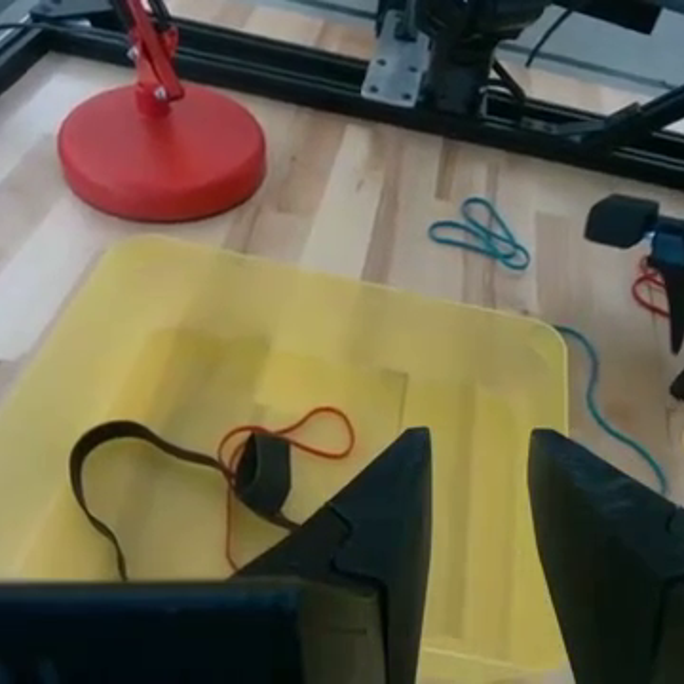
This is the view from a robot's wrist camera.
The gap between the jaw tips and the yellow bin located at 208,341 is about 304 millimetres.
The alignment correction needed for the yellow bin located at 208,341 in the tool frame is 145 millimetres to the left and 69 millimetres down.
